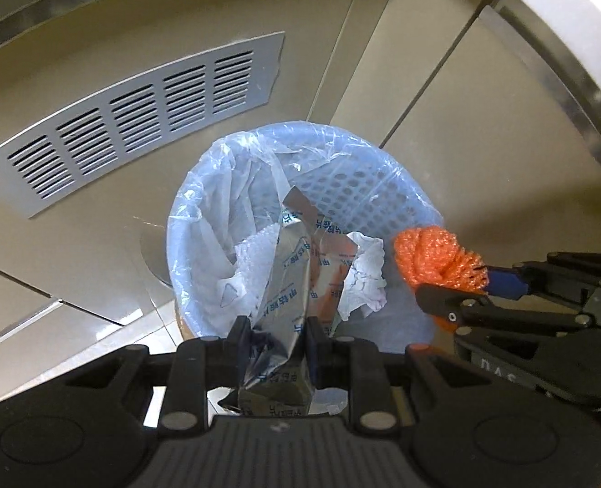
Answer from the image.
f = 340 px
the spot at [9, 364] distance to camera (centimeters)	42
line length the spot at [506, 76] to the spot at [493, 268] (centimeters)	13
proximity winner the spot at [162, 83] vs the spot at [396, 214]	spot at [162, 83]
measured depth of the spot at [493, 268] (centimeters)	18
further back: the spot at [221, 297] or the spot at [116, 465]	spot at [221, 297]
